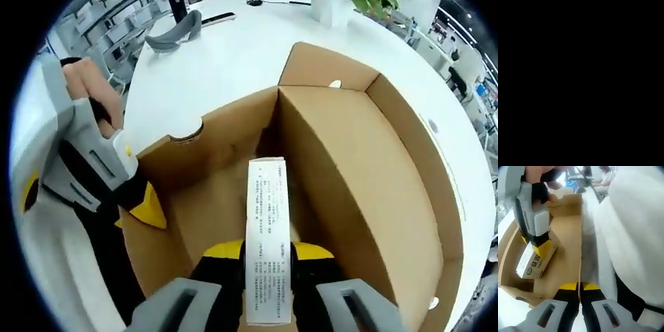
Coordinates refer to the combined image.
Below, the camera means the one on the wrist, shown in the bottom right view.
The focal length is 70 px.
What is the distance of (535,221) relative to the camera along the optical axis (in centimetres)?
6.4

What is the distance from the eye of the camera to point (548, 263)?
175 mm

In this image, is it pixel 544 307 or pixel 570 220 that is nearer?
pixel 544 307

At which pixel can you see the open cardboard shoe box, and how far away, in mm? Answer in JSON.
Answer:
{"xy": [567, 232], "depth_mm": 223}

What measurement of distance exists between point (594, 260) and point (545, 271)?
12.5 cm

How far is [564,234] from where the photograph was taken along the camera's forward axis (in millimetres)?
219

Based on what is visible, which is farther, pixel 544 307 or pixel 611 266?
pixel 611 266

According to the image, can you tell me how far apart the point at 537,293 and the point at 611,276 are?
18.5cm

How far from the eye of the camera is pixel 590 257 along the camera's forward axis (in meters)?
0.178

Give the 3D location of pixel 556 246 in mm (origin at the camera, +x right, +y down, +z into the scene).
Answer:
(-65, -7, 183)

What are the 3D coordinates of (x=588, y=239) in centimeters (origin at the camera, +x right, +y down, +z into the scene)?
(2.0, -2.7, 20.4)

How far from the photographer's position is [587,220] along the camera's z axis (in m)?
0.244

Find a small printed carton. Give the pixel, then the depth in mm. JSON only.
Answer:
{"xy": [534, 260], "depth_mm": 120}

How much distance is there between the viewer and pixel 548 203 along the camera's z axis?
210mm

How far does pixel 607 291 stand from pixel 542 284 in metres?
0.154

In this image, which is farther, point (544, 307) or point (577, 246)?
point (577, 246)

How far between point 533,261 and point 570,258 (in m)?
0.090

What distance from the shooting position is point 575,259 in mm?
178

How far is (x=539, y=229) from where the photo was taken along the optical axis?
7.3 centimetres
